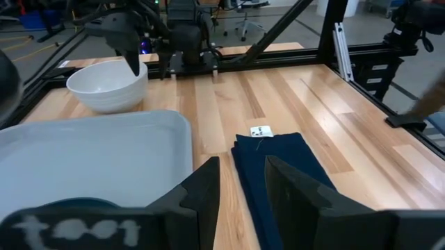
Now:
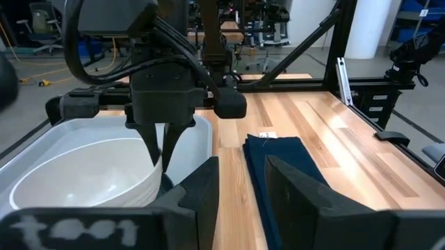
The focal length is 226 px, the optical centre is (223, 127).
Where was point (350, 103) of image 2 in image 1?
[350, 79]
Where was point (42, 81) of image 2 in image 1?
out of view
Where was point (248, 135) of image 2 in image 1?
[237, 136]
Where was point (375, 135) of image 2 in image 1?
[386, 121]
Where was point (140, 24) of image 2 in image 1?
moved
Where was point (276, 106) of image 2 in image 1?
[266, 88]
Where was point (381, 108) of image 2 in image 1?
[380, 80]
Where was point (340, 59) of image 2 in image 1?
[338, 24]
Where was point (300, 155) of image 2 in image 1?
[304, 158]
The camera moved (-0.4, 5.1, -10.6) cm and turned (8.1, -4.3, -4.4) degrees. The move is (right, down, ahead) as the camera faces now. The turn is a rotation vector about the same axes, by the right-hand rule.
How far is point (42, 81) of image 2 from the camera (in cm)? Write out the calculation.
Match in image 1: out of view, so can't triangulate
Estimated depth ≈ 342.4 cm
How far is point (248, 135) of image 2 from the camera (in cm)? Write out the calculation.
Match in image 1: (237, 136)
Lens distortion: small
With the camera's turn undone = (237, 136) rotated by (-8.1, 4.3, 4.4) degrees = (253, 170)
Disparity in y = 170 - 135 = 35 px
Pixels from centre = 170 - 127 = 43 px
Depth = (focal length × move down - pixels from centre × move ahead) / disparity = (226 × 5.1 - 43 × (-10.6)) / 35 = (1152.6 - (-455.8)) / 35 = 1608.4 / 35 = 46.0 cm
